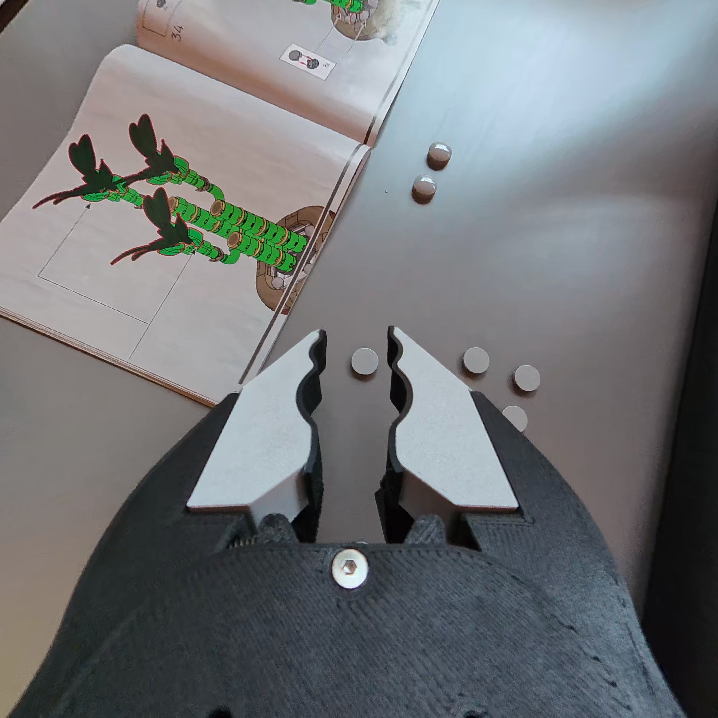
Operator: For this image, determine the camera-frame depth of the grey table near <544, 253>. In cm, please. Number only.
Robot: 20.0
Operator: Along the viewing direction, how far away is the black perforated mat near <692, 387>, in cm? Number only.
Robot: 18.1
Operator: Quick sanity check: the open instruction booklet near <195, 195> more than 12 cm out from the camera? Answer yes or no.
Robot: yes
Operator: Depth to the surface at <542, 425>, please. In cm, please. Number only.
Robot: 17.9
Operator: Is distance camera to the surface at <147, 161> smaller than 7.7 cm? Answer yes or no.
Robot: no
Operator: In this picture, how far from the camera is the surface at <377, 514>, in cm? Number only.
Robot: 16.5
